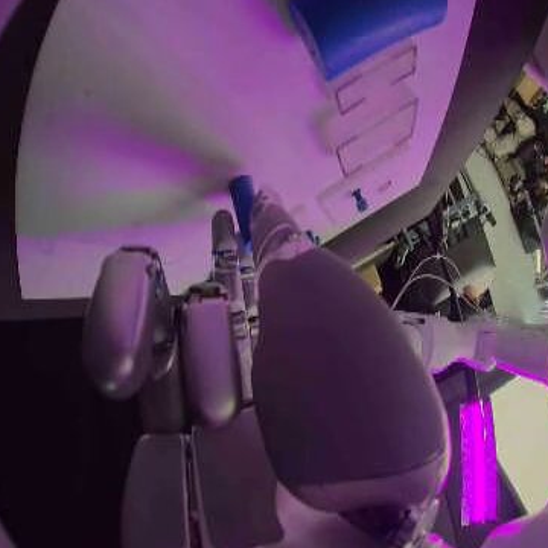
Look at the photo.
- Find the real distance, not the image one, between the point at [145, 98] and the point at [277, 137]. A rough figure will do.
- approximately 3 inches
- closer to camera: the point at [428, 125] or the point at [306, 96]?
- the point at [306, 96]
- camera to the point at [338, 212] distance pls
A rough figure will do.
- approximately 10 inches
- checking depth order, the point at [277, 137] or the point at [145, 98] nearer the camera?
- the point at [145, 98]
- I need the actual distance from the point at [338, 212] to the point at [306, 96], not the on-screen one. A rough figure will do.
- approximately 7 inches
